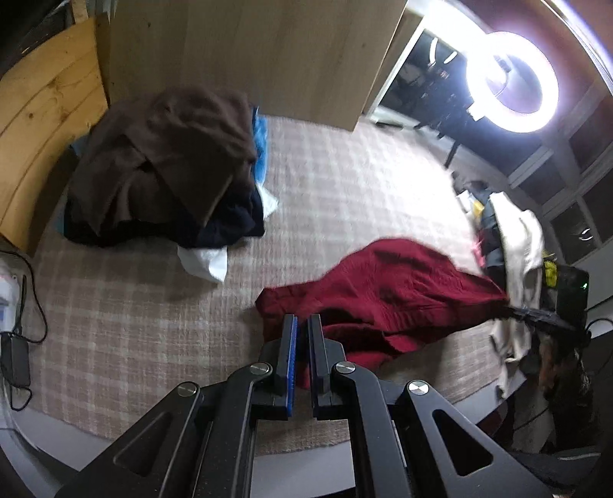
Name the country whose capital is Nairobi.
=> Kenya
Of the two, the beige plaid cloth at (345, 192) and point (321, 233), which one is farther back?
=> the beige plaid cloth at (345, 192)
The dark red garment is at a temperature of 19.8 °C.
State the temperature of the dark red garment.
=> The dark red garment is at 19.8 °C.
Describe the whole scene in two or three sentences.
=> A black gripper reaches over a table covered with a checked, greyish-beige cloth, where a dark red garment lies crumpled. A pile of dark and blue fabric sits toward the upper left, with a wooden panel beside it. A bright ring light glows at the upper right, and another black robotic arm reaches in from the right.
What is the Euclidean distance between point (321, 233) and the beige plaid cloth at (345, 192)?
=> 4 inches
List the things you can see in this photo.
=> There is a dark red garment, a pile of brown, dark and blue fabric, a checked table covering, a glowing ring light, wooden panels, black cables, a black gripper and another robotic arm.
